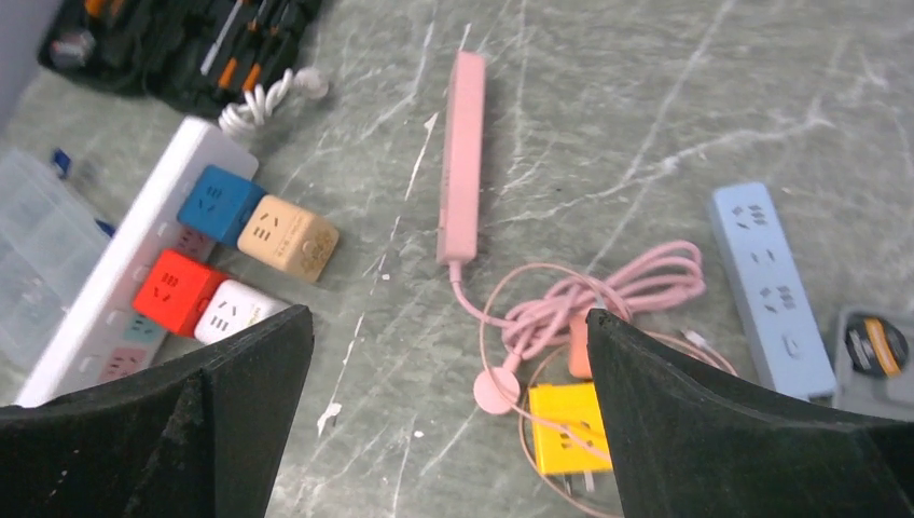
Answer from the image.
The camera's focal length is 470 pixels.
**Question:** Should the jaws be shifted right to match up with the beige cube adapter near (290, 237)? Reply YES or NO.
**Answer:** NO.

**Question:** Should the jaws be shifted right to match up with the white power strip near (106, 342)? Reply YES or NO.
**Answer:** NO.

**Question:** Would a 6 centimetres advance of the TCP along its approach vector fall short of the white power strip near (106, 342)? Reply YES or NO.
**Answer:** YES.

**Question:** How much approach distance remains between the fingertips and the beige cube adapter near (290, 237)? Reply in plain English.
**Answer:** The remaining forward travel before the fingers are even with the beige cube adapter near (290, 237) is 185 millimetres.

